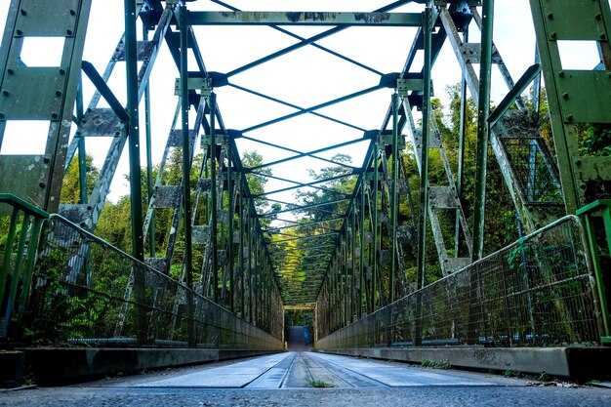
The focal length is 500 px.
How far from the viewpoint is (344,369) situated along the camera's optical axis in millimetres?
5715

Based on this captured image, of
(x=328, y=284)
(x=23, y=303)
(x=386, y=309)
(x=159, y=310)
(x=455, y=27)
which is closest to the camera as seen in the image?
(x=23, y=303)

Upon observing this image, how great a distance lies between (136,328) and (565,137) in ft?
13.8

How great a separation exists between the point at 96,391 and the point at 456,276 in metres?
3.98

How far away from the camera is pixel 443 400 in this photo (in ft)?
7.36

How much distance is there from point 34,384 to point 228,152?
498 inches

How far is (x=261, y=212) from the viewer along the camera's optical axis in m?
39.1

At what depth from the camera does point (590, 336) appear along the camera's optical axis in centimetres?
306

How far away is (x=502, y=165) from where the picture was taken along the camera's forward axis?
5043 millimetres

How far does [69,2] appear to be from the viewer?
14.1 ft

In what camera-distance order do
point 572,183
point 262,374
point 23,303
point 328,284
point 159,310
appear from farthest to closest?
1. point 328,284
2. point 159,310
3. point 262,374
4. point 572,183
5. point 23,303

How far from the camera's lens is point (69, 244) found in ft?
11.8

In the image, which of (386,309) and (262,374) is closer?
(262,374)

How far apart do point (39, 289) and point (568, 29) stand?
176 inches

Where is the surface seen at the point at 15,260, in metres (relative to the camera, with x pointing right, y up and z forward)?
(-1.74, -0.34, 3.00)

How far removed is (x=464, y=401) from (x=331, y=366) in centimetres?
480

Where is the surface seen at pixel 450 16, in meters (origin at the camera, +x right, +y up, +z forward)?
(2.39, 3.09, 8.23)

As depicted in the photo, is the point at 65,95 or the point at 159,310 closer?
the point at 65,95

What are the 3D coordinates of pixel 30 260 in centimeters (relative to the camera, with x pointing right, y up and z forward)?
(-165, -34, 301)

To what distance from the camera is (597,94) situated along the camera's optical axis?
13.0 ft

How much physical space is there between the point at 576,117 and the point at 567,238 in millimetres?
1166

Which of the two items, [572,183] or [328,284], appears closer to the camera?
[572,183]

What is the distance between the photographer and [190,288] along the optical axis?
8531 millimetres
